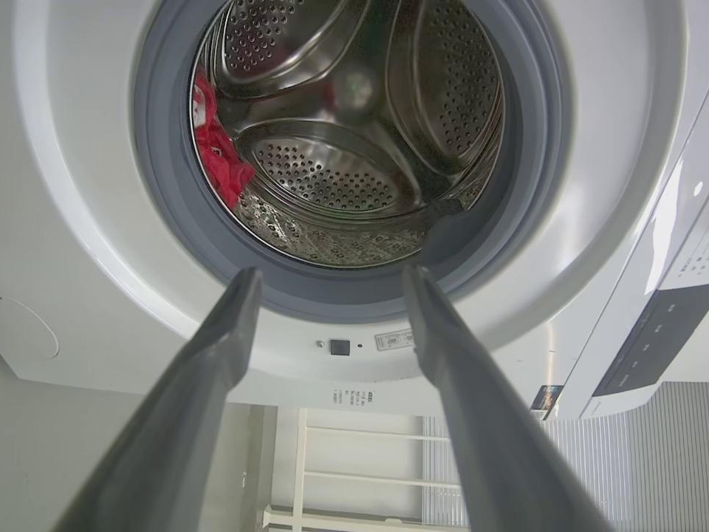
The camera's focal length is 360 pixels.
Q1. What's the range from the camera to point x=305, y=162 (inches)?
A1. Approximately 27.3 inches.

Q2. Not the pixel distance, the real one: how far is point x=335, y=125 from point x=628, y=302 (inches)?
A2. It's about 20.0 inches.

Q3. Using depth, how far is point x=630, y=200 from point x=577, y=129 (inches)?
A3. Roughly 2.9 inches.

Q4. Please report the distance between the lens and point x=628, y=302. Report lengths in inches.
A4. Approximately 13.6 inches.

